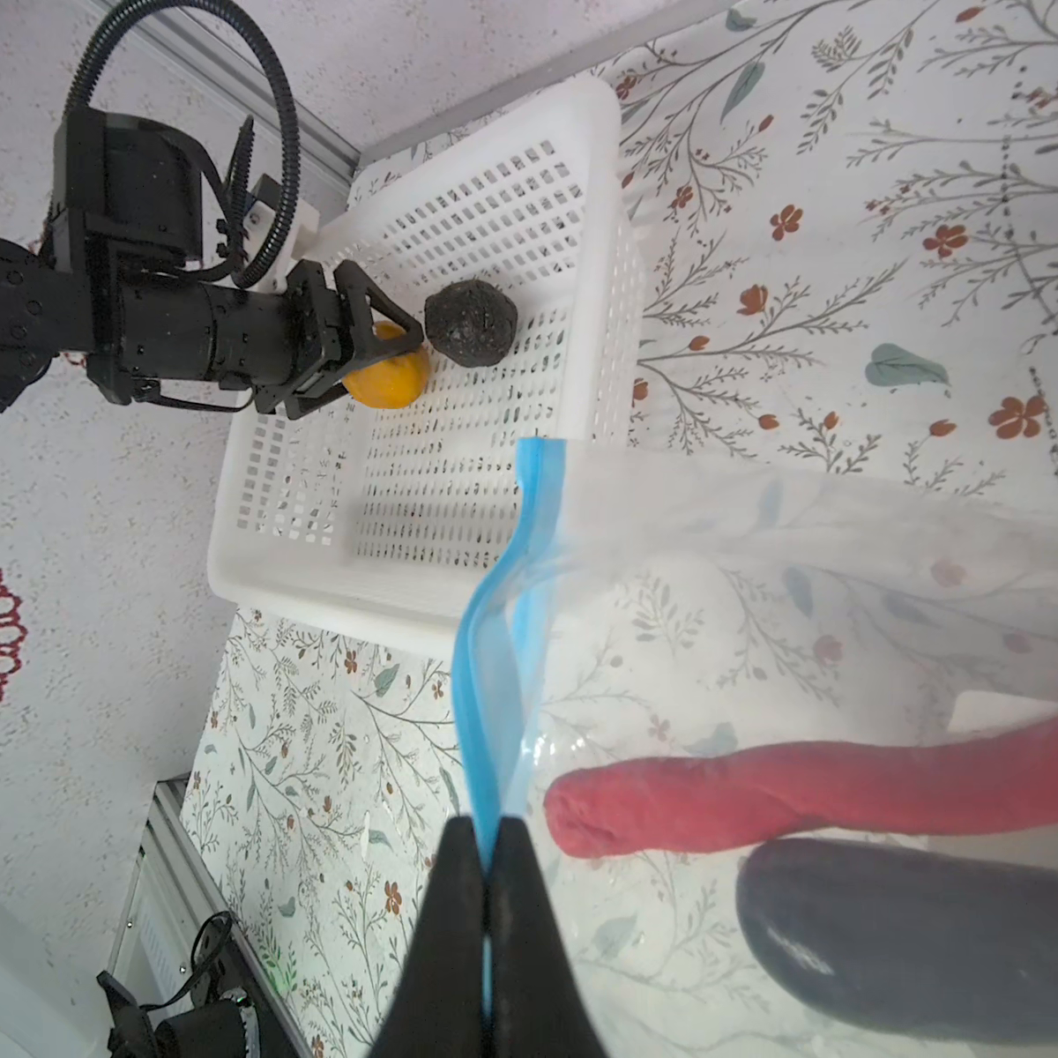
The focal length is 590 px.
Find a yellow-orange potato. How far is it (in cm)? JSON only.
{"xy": [398, 381], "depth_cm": 45.1}
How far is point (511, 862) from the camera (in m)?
0.08
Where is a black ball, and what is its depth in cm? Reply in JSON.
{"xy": [473, 319], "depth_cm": 38.2}
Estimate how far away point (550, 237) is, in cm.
36.8
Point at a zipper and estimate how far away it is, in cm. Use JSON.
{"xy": [472, 666], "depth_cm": 10.4}
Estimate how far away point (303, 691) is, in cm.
52.8
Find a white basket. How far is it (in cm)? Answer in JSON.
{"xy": [601, 275], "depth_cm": 25.0}
